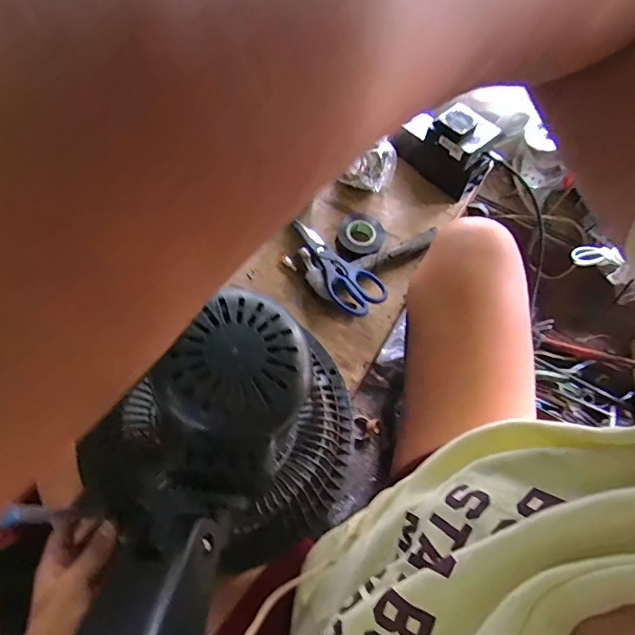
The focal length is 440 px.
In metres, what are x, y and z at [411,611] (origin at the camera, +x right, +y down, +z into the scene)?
(0.047, 0.147, 0.218)

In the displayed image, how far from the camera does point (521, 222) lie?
861 mm

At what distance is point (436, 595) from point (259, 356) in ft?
0.495

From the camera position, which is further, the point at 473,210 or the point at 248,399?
the point at 473,210

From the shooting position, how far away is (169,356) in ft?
0.801

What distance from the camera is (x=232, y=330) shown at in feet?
0.845

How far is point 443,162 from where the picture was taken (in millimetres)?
642

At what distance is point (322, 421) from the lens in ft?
1.296

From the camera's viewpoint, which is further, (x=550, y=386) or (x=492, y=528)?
(x=550, y=386)

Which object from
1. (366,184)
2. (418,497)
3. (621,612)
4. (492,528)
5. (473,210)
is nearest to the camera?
(621,612)

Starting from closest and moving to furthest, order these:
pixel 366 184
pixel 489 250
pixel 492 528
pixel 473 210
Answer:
pixel 492 528 < pixel 489 250 < pixel 366 184 < pixel 473 210

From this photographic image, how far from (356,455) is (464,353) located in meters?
0.358

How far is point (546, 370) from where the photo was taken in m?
0.828

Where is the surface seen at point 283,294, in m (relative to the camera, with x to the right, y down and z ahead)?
(-0.047, -0.031, 0.596)

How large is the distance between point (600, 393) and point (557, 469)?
70.1 centimetres

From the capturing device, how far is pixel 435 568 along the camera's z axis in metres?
0.218

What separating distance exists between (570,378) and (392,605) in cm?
72.8

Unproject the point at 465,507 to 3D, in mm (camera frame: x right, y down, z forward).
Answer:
(87, 112, 259)

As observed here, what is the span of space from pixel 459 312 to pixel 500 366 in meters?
0.087

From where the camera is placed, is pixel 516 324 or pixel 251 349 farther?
pixel 516 324

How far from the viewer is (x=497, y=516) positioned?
245 millimetres

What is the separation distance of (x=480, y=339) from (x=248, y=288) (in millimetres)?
307

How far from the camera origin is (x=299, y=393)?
0.257 m
